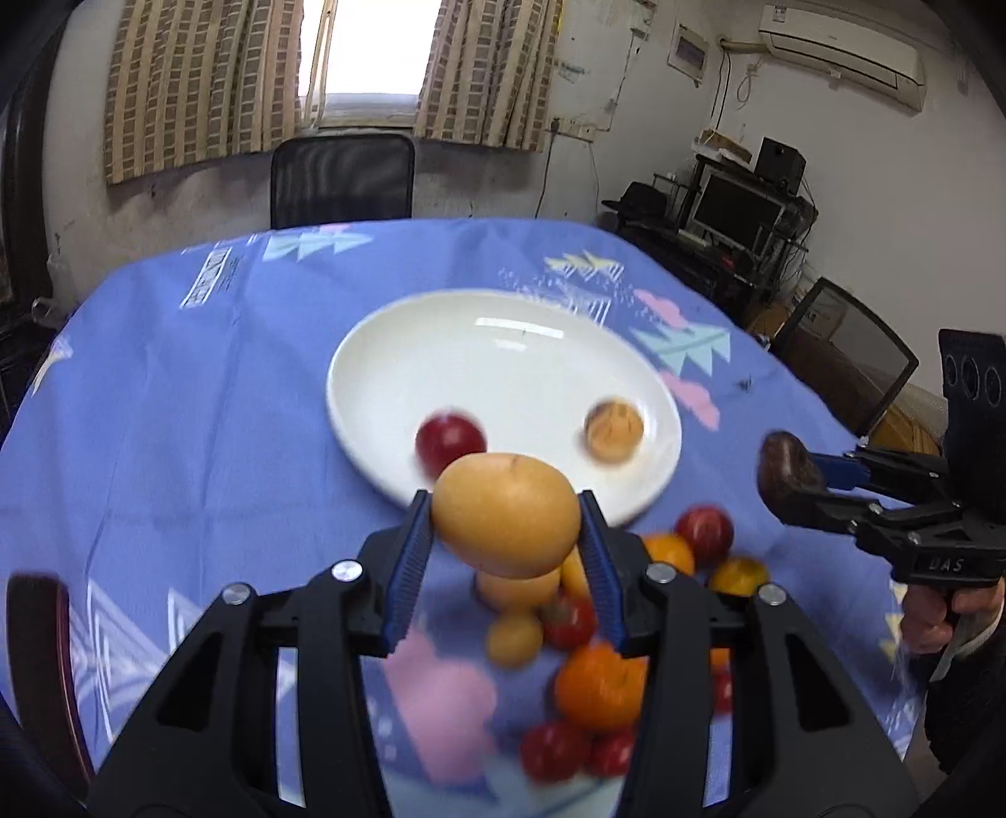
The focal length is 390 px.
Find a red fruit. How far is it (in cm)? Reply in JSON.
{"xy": [450, 441], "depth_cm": 20.5}
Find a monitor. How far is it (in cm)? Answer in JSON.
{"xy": [736, 205], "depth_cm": 133.8}
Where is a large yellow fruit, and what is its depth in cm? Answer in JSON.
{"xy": [507, 516], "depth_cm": 10.1}
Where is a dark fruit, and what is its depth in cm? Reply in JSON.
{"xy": [783, 472], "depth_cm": 14.1}
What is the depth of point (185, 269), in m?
0.38
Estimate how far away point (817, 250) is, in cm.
114.0
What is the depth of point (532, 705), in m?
0.14
